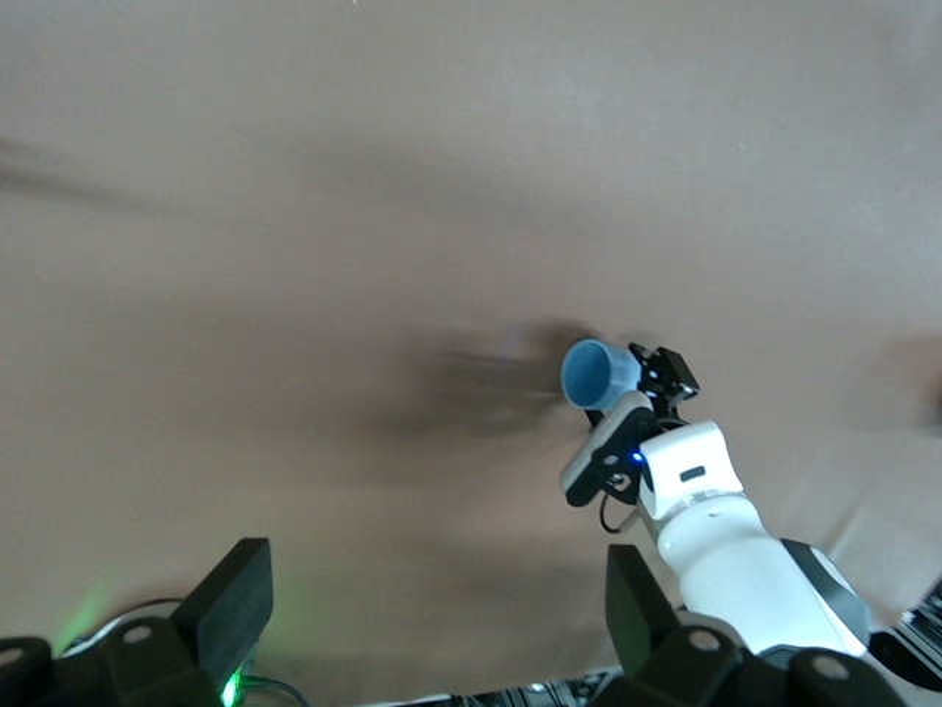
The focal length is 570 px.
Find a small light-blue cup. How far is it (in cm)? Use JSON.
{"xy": [599, 371], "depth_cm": 61.2}
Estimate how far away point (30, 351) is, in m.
0.471
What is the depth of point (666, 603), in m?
0.120
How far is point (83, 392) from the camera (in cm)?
50.2
